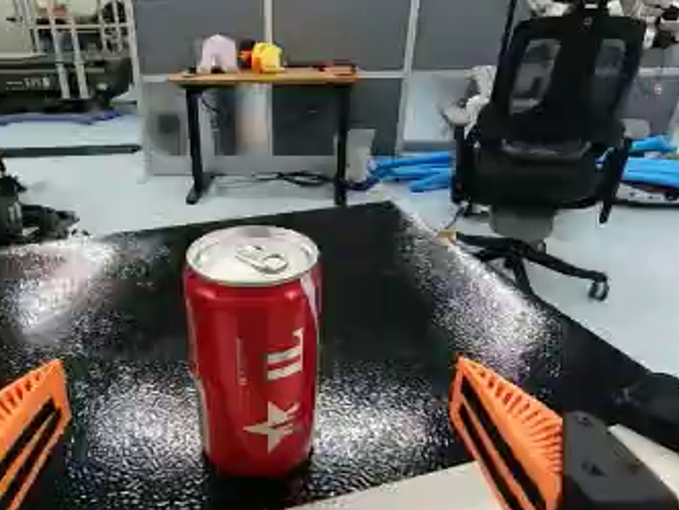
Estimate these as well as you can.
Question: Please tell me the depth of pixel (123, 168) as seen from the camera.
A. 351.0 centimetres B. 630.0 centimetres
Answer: A

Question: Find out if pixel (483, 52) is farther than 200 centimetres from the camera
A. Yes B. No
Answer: A

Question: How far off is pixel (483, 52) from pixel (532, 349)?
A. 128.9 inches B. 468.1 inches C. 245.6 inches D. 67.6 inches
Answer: A

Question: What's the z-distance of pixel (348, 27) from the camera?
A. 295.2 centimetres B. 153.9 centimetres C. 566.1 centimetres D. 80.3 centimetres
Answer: A

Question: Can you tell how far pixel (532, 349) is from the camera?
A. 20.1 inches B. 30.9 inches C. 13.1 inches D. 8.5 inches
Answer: C

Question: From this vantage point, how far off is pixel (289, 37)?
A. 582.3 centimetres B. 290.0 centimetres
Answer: B

